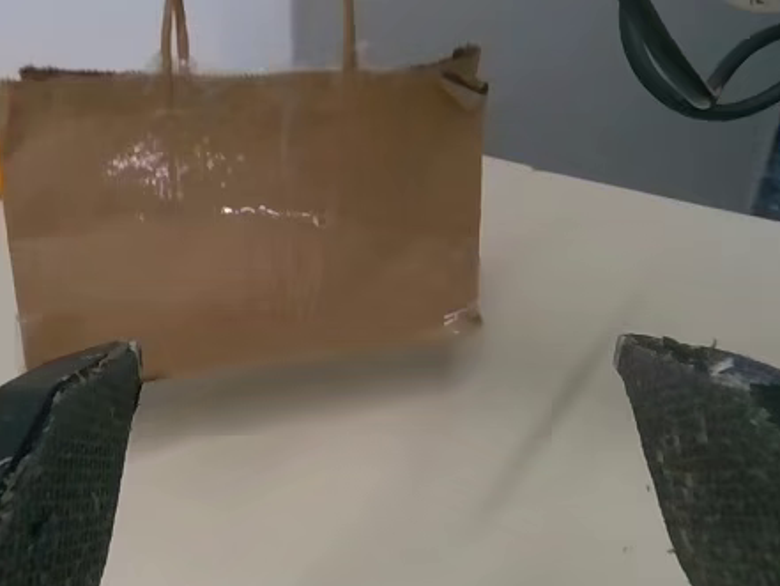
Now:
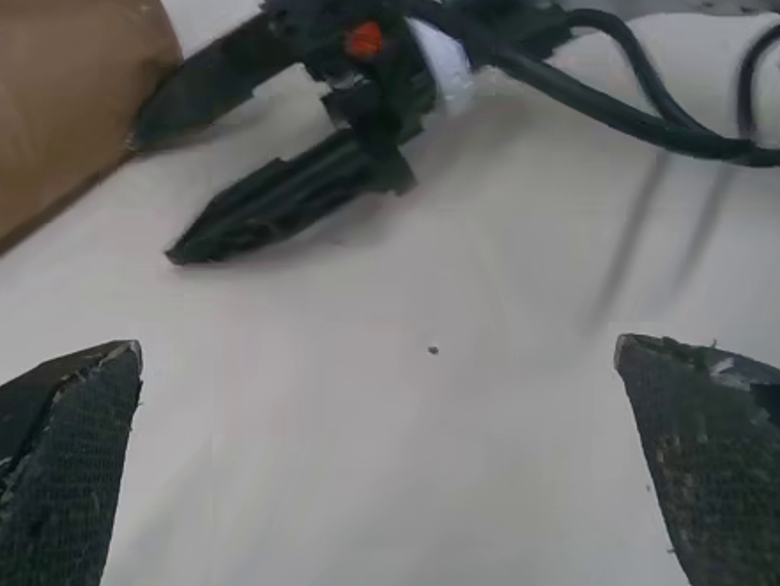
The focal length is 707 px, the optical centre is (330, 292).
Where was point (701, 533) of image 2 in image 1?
on the gripper
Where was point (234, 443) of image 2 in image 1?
out of view
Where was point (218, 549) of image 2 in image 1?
out of view
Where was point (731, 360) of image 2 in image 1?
on the gripper
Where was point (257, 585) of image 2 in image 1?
out of view
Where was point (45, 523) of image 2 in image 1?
on the gripper
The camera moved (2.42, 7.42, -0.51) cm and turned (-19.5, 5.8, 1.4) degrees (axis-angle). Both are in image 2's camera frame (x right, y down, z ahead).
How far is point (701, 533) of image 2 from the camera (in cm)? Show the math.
Match in image 1: it moves with the camera, so can't triangulate
Estimated depth ≈ 8.1 cm
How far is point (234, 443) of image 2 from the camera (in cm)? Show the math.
Match in image 1: out of view, so can't triangulate
Estimated depth ≈ 21.3 cm
